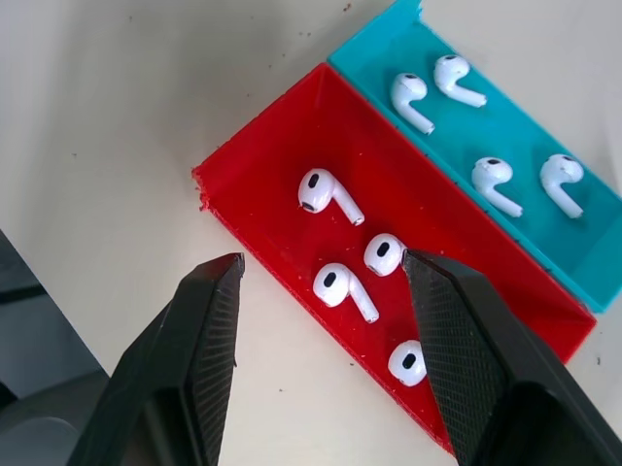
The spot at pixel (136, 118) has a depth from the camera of 19.5 centimeters.
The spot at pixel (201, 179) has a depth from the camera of 15.9 centimeters.
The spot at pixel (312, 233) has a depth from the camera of 18.7 centimeters.
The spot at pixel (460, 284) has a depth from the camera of 7.3 centimeters.
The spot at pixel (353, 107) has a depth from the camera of 17.7 centimeters.
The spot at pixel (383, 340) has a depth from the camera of 17.7 centimeters.
